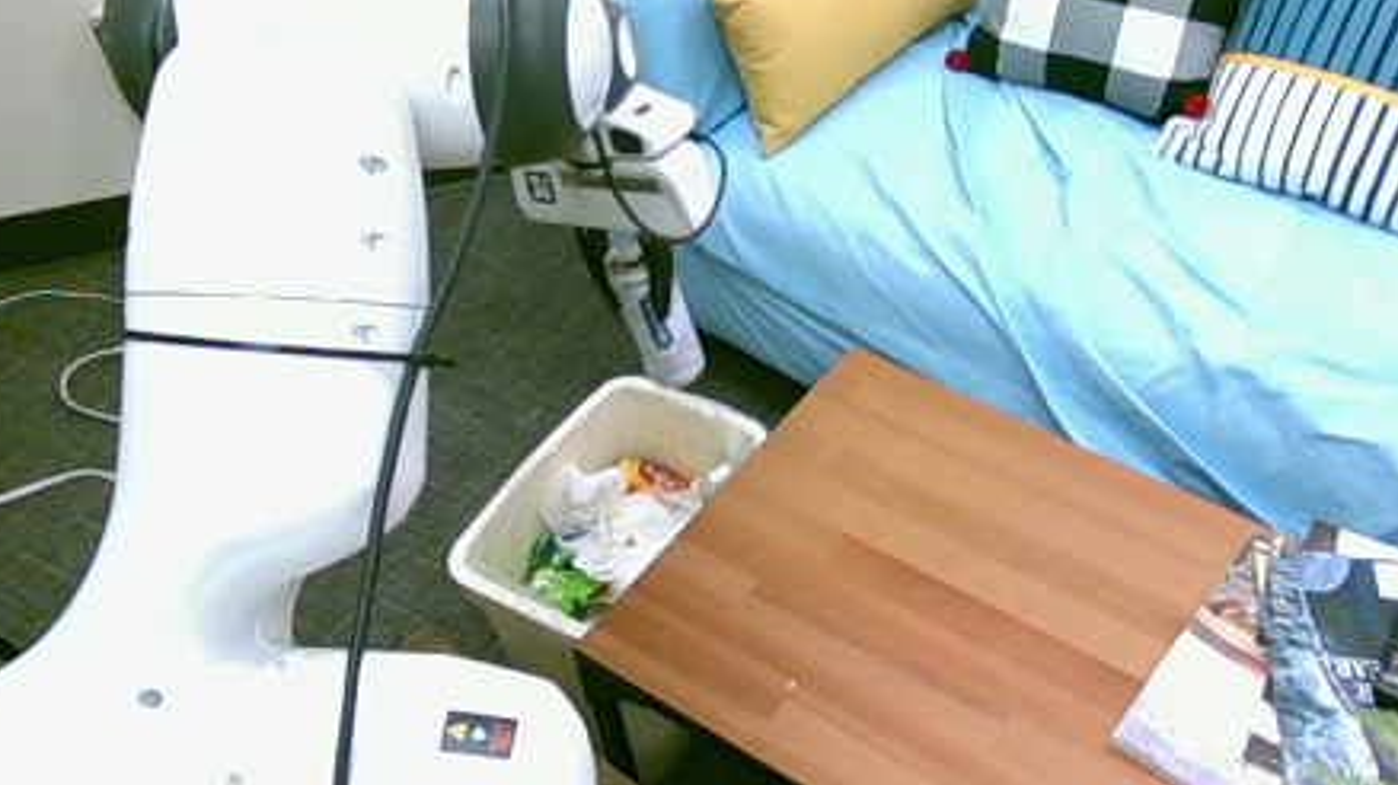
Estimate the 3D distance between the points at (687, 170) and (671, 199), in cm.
3.0
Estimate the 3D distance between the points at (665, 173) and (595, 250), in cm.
14.7
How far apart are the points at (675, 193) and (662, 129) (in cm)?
5.4
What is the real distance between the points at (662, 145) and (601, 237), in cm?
15.2
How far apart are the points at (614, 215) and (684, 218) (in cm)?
7.7
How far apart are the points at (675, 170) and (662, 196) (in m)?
0.036
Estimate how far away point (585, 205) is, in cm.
111.3
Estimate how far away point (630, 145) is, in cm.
102.6
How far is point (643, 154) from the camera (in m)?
1.026
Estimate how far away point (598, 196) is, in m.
1.099
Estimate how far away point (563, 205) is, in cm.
112.7
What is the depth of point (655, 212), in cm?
107.6
